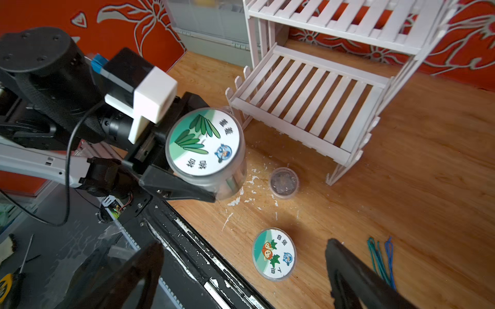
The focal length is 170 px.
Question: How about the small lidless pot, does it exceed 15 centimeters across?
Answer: No.

